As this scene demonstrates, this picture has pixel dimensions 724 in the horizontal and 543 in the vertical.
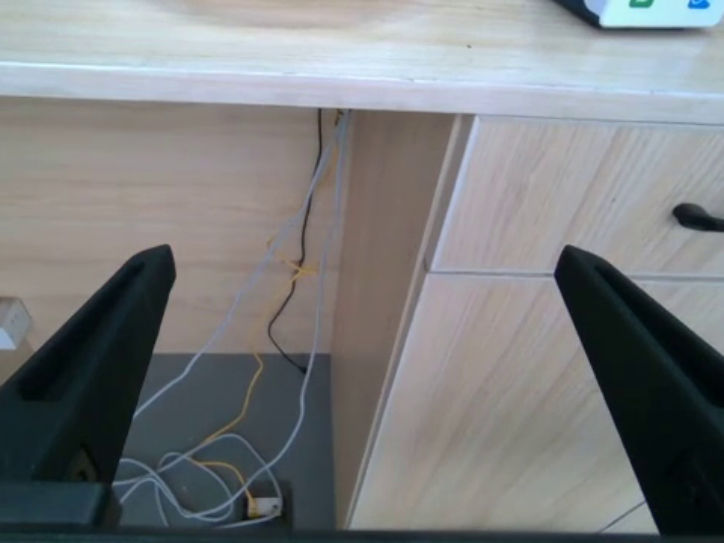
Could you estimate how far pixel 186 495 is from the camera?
3.593ft

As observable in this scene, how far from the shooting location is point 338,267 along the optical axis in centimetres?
111.0

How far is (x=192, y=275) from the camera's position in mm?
1130

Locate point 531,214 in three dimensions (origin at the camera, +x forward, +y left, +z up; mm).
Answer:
(354, -115, 38)

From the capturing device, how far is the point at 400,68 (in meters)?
0.29

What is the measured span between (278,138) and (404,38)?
60.8 cm

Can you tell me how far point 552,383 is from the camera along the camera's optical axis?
52.2 centimetres

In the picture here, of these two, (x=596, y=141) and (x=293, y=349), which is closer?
(x=596, y=141)

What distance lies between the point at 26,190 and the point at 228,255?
403 millimetres

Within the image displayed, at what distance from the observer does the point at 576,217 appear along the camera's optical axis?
35.9 cm

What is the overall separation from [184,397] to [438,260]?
1047mm

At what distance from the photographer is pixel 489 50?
0.33m

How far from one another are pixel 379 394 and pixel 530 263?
9.28 inches

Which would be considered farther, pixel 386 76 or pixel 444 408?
pixel 444 408

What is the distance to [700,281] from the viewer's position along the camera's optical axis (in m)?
0.42

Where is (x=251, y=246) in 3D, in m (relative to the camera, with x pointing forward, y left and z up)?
(1.079, 0.237, 0.053)

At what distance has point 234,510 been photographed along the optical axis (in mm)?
1081

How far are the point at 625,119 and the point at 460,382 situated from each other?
11.46 inches

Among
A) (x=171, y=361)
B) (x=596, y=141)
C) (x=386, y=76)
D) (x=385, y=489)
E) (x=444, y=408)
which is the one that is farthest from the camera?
(x=171, y=361)

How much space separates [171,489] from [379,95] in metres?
1.09

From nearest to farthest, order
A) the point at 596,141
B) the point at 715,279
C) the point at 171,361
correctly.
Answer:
the point at 596,141 < the point at 715,279 < the point at 171,361

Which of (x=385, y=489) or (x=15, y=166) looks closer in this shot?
(x=385, y=489)

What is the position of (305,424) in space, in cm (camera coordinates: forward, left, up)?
(122.3, 13.7, -37.2)
